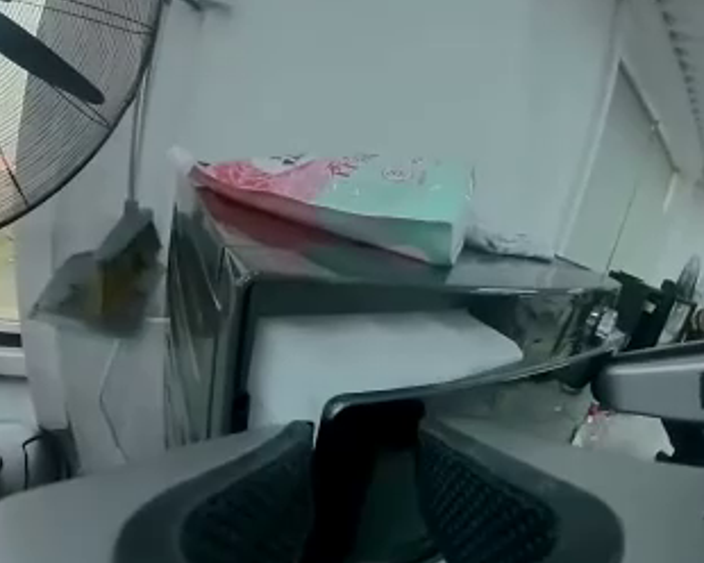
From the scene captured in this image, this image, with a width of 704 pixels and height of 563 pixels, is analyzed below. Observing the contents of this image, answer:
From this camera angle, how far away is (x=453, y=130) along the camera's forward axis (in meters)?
1.09

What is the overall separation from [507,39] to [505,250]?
45.72 inches

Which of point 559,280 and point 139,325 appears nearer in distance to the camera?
point 559,280

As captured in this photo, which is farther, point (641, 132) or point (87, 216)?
point (641, 132)

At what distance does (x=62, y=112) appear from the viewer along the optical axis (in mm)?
442

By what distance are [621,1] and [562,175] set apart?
1.20 m

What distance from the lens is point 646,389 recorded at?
0.14 metres

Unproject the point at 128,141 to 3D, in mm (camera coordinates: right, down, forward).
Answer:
(-471, -288, 613)

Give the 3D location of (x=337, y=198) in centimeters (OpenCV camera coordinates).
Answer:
(-1.0, -5.9, 23.7)

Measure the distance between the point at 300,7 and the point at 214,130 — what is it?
1.226 ft

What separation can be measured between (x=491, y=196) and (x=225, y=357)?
1402mm

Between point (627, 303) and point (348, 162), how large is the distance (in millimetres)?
2684

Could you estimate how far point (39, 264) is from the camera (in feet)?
2.00

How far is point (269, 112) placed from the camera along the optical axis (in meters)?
0.78

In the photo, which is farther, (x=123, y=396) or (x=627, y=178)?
(x=627, y=178)

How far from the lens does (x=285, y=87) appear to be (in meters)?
0.77

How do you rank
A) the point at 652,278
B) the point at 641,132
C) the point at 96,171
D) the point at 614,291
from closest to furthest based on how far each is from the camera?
1. the point at 614,291
2. the point at 96,171
3. the point at 641,132
4. the point at 652,278

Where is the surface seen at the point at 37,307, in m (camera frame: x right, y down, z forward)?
(-0.601, 0.058, 0.524)

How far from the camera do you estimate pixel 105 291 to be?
1.836 ft

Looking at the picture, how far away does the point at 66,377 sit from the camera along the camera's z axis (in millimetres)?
589

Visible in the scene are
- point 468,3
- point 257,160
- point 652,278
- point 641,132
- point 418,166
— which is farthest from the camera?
point 652,278

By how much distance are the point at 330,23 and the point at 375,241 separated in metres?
0.81

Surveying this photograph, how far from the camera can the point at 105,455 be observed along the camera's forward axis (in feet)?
2.29
